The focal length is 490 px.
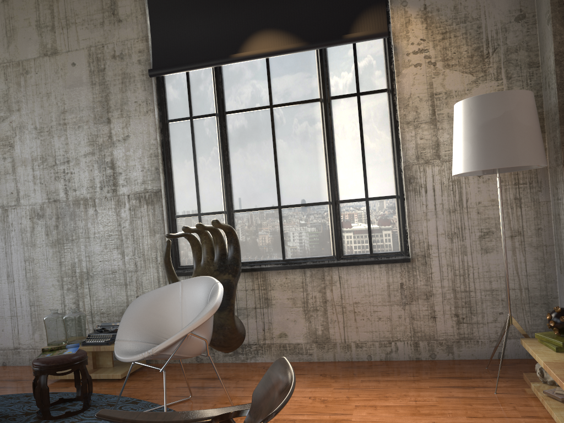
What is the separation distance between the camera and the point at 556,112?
158 inches

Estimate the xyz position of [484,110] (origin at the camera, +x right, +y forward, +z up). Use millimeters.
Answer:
(1508, 3637, 866)

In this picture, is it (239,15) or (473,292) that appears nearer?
(473,292)

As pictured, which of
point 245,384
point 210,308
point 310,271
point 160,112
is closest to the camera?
point 210,308

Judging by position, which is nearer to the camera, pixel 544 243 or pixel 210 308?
pixel 210 308

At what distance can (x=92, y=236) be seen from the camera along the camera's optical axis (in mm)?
5431

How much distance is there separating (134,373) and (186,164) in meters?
2.24

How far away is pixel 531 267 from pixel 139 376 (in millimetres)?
3866

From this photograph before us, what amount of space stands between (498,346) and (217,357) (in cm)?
275

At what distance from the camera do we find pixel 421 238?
181 inches

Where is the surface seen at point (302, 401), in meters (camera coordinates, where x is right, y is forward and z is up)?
(0.16, 3.83, -1.36)

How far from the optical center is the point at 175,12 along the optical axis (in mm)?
5113

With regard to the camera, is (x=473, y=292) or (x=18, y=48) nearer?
(x=473, y=292)

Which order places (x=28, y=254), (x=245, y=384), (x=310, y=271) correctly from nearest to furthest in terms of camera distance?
(x=245, y=384)
(x=310, y=271)
(x=28, y=254)

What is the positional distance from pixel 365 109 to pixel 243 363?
9.32ft

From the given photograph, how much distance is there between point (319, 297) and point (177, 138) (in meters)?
2.27

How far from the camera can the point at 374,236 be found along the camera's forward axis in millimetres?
4808

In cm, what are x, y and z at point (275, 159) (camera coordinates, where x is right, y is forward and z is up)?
(-7, 501, 70)

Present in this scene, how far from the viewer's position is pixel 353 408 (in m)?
3.60

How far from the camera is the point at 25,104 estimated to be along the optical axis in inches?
220

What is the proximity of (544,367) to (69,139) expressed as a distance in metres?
5.06

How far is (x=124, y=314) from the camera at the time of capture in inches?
153

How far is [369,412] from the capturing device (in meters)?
3.49
